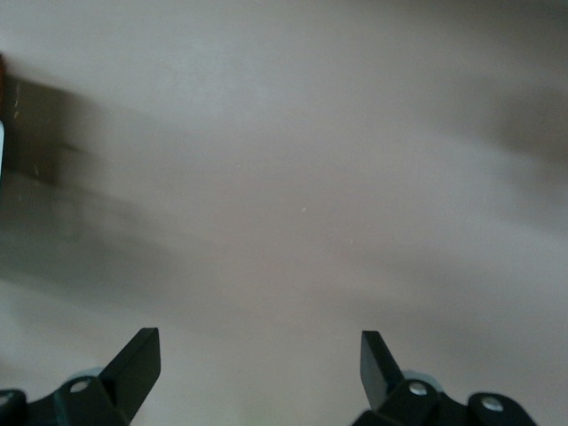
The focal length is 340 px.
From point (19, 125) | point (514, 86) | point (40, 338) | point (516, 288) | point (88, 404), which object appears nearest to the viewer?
point (88, 404)

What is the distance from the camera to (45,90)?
1.950 feet

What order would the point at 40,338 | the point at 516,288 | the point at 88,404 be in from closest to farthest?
1. the point at 88,404
2. the point at 516,288
3. the point at 40,338

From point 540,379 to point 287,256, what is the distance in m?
0.473

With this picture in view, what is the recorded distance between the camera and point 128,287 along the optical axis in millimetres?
645

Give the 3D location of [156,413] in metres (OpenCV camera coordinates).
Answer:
(-0.263, 0.403, 0.690)

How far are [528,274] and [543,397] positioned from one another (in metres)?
0.221

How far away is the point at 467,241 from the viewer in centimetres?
54.8

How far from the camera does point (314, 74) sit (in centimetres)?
53.2

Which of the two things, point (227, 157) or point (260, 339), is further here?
point (260, 339)

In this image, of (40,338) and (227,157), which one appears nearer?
(227,157)

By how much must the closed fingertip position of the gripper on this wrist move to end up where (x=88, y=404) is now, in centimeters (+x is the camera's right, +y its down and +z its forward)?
(-4.7, -0.4, -6.4)

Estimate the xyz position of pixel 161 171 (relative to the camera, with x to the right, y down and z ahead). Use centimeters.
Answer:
(-21.7, -7.4, 59.5)

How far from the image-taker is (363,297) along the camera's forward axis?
58.8 cm

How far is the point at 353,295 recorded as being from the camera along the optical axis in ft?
1.934

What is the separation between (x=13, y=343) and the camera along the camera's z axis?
705 millimetres

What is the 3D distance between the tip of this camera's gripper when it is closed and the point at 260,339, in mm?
496

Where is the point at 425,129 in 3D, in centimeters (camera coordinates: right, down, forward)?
(21.4, -13.1, 52.5)

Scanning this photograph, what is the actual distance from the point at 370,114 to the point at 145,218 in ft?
1.397

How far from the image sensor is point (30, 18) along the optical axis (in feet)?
1.884

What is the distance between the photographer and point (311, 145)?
55.3cm

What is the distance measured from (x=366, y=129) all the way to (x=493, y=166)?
7.99 inches

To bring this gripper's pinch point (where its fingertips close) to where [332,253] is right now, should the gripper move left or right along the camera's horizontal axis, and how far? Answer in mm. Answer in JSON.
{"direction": "right", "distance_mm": 89}

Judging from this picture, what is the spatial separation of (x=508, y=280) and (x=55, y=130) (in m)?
0.813

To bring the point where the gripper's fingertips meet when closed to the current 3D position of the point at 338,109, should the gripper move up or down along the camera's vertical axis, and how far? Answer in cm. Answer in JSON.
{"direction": "up", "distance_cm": 22.4}

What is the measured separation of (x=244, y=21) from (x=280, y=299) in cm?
46.1

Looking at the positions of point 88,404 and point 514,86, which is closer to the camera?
point 88,404
